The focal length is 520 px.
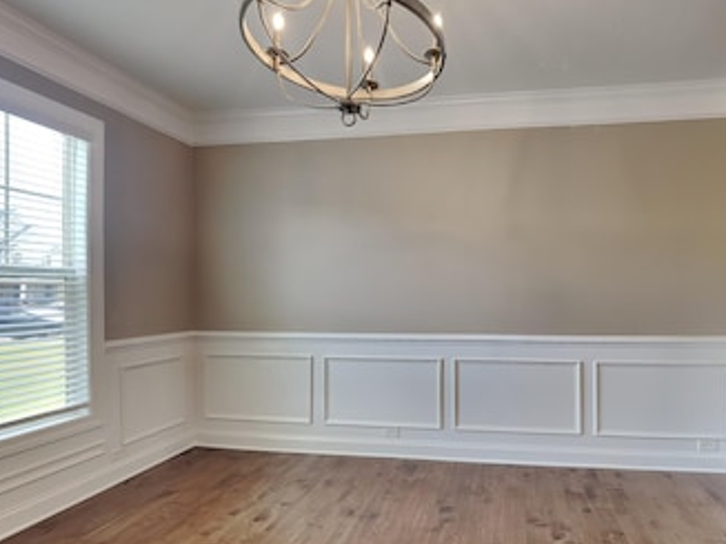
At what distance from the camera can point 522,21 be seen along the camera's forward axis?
2.83m

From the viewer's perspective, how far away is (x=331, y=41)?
10.5ft

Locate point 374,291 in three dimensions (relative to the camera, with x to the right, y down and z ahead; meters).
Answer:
(0.14, 0.18, 4.26)

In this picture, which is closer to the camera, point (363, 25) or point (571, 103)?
point (363, 25)

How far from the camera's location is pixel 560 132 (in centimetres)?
378

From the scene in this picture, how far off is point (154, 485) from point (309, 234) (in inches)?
84.1

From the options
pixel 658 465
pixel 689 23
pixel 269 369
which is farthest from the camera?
pixel 269 369

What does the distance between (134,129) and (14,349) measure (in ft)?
5.74

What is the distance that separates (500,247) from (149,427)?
9.85 ft

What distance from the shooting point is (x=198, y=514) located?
3.22 meters

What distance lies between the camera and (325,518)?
302 centimetres

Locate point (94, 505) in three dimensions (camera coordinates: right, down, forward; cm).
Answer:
(-160, 146, 350)

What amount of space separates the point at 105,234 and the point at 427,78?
2.80 m

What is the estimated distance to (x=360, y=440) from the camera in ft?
13.8

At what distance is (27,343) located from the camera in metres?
3.47

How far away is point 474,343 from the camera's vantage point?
12.9 feet

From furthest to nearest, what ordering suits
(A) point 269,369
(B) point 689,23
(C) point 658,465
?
(A) point 269,369 > (C) point 658,465 > (B) point 689,23

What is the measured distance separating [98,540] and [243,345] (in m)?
1.88

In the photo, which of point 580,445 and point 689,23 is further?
point 580,445

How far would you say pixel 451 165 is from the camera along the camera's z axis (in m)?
4.06

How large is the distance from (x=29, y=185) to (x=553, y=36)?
3.18 meters

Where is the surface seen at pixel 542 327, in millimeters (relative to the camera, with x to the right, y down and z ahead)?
(1410, 431, 3770)

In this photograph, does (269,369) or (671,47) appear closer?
(671,47)
